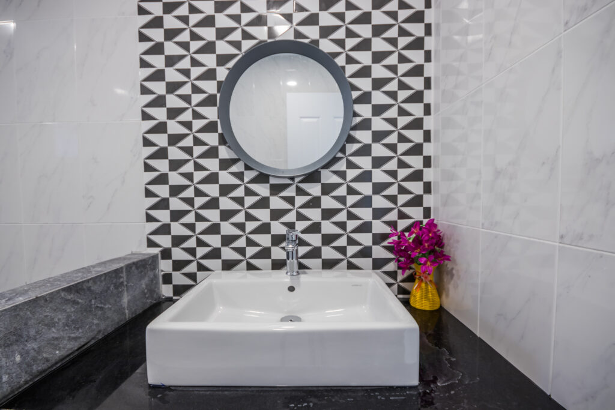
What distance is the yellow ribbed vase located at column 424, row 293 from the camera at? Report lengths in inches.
44.0 in.
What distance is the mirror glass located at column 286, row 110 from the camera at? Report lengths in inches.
46.8 in.
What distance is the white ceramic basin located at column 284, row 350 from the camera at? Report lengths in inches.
29.2 in.
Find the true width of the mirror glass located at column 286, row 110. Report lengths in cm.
38.4 cm.
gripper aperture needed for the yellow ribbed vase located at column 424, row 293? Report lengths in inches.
3.4 in.
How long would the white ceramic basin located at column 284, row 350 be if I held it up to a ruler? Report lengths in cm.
56.7 cm.
